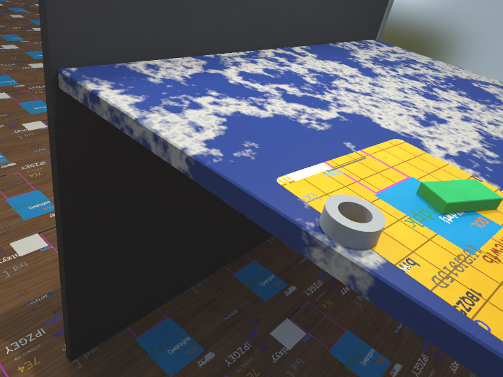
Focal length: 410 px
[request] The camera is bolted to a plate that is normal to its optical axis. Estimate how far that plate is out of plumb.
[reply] approx. 32°
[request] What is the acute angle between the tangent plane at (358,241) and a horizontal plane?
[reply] approx. 90°
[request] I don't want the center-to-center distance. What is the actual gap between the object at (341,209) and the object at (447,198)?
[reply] approx. 9.7 cm
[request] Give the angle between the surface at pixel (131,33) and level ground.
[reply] approx. 90°
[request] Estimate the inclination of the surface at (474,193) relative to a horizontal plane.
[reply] approx. 0°
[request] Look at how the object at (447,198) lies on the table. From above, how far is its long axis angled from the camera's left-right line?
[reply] approx. 21°
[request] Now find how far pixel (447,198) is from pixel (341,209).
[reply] approx. 13.1 cm
